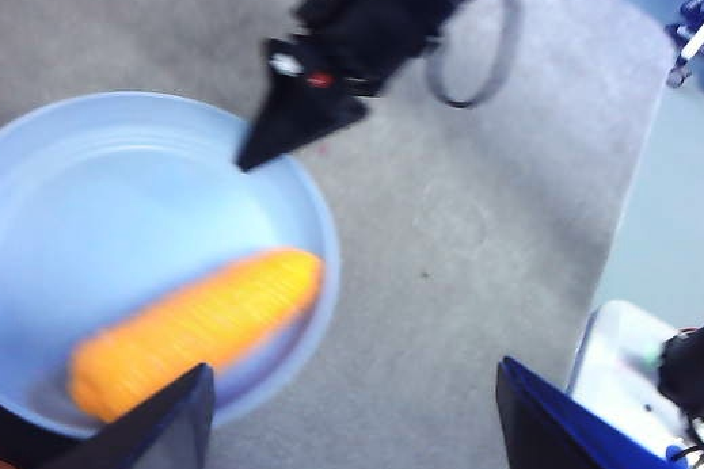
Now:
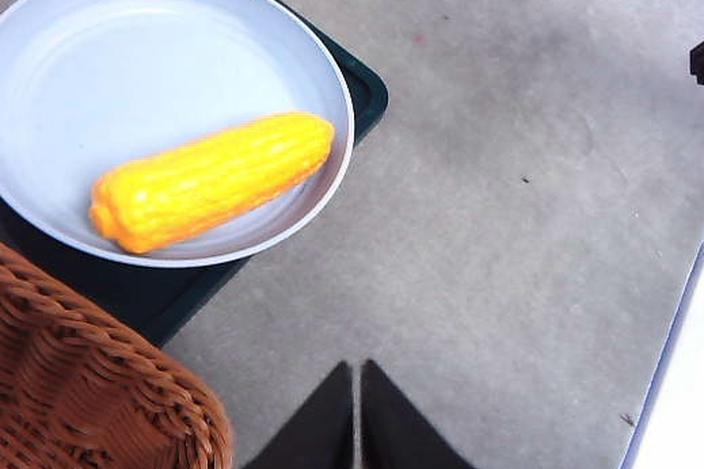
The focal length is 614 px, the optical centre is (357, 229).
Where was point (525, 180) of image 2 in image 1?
[425, 275]
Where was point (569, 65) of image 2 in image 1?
[462, 159]
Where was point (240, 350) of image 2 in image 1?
out of view
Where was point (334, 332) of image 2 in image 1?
[247, 448]
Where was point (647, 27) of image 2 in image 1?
[535, 113]
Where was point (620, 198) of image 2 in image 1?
[512, 282]
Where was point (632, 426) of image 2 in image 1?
out of view
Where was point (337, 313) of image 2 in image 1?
[249, 429]
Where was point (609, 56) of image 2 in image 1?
[500, 145]
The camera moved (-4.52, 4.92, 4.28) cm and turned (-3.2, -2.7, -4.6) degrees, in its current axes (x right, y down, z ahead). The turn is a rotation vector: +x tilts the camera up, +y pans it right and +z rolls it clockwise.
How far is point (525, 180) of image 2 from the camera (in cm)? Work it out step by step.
In image 1: (425, 275)
Lens distortion: small
Corrected for the turn = (425, 275) rotated by (3.2, 2.7, 4.6) degrees = (452, 247)
Parallax in x = 452 - 525 = -73 px
Pixels from centre = 452 - 357 = 95 px
Depth = (focal length * move right - pixels from centre * move ahead) / parallax = (614 * (-4.52) - 95 * 4.28) / (-73) = (-2775.28 - 406.6) / (-73) = -3181.88 / (-73) = 43.6 cm
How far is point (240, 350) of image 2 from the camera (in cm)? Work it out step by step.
In image 1: out of view, so can't triangulate
Depth by eye ~ 32.1 cm
